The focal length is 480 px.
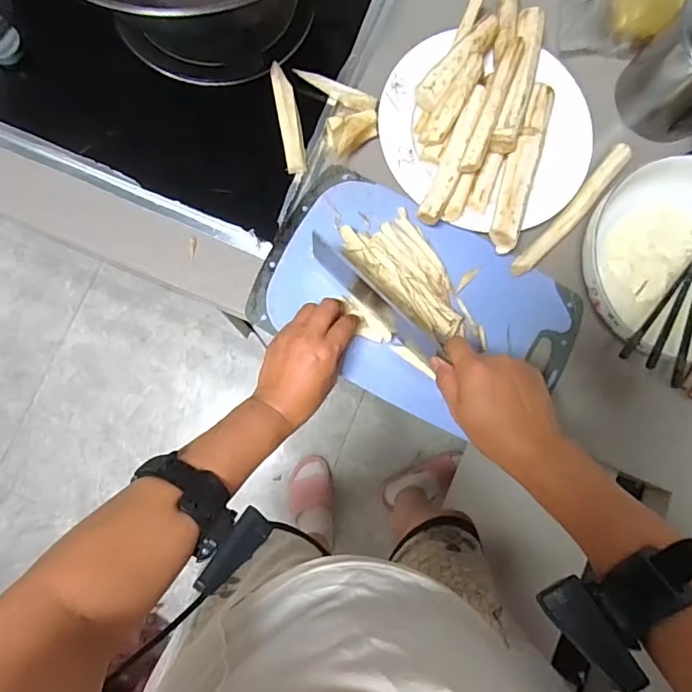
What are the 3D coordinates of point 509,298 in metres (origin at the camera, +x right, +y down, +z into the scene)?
(0.185, -0.054, 0.542)

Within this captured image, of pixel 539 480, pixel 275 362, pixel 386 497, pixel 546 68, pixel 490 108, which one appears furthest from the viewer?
pixel 386 497

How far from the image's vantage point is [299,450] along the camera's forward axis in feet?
4.236

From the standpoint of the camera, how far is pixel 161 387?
1261 mm

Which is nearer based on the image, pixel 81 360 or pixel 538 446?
pixel 538 446

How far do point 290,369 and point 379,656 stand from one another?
23.8cm

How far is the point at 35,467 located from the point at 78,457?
11.3cm

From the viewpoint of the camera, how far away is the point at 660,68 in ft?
1.773

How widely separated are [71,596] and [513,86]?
592 mm

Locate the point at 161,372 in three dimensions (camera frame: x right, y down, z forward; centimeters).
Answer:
(-49.1, 7.1, 126.8)

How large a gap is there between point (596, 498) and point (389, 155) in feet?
1.317

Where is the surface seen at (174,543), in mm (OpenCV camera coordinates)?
(-123, 141, 342)

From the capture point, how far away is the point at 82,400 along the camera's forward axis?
1.233m

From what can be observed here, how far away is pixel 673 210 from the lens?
0.540 meters

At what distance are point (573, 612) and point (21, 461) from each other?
1.325 meters

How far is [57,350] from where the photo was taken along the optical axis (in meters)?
1.234

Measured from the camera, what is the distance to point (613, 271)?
1.781 feet

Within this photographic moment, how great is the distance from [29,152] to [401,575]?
0.579 m

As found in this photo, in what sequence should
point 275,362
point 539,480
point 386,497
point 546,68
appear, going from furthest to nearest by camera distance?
point 386,497
point 546,68
point 275,362
point 539,480

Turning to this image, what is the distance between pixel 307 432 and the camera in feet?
4.272

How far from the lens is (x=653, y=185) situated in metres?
0.518

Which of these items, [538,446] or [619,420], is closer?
[538,446]

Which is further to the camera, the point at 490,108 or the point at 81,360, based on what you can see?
the point at 81,360
